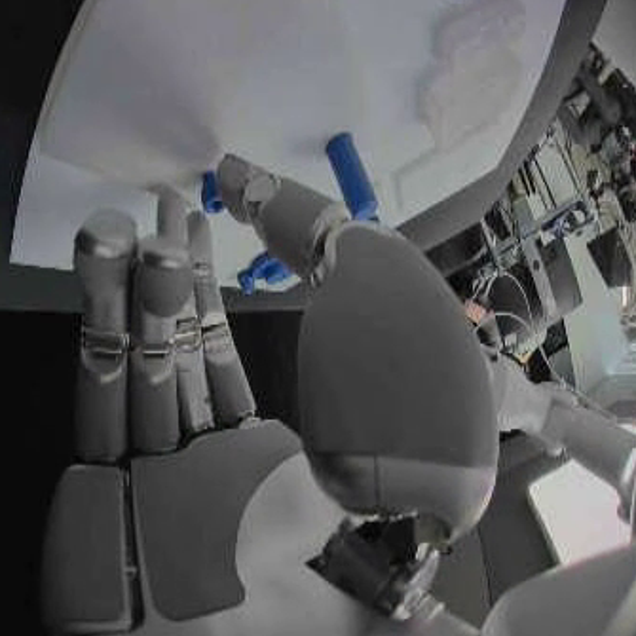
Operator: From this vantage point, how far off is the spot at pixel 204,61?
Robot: 66 millimetres
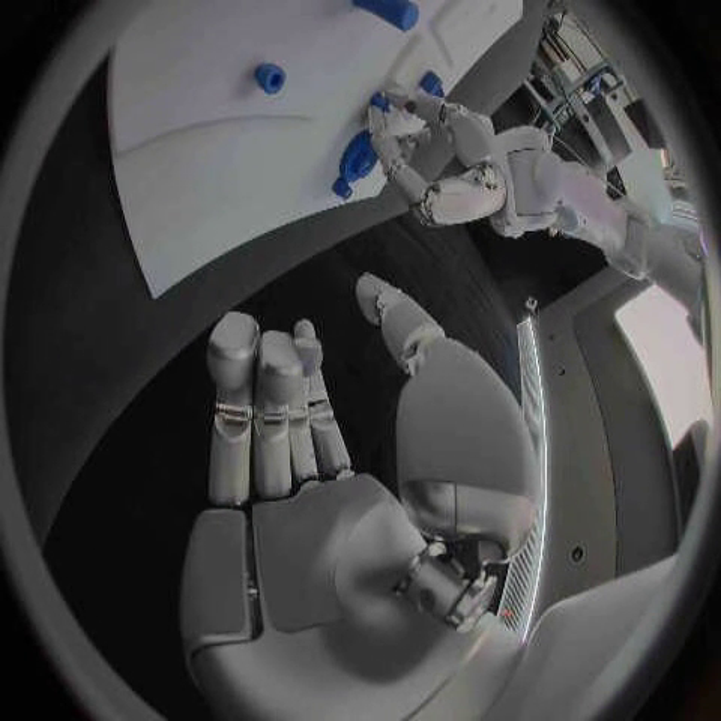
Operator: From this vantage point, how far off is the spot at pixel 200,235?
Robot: 126 millimetres
